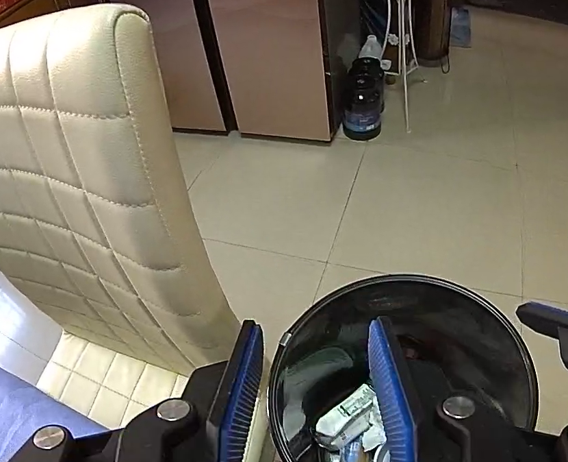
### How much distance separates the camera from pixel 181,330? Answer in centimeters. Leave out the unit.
38.2

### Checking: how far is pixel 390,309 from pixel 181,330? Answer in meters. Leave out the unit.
0.200

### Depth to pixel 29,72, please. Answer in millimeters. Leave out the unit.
237

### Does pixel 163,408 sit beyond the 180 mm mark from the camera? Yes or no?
no

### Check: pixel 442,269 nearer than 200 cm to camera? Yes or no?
yes

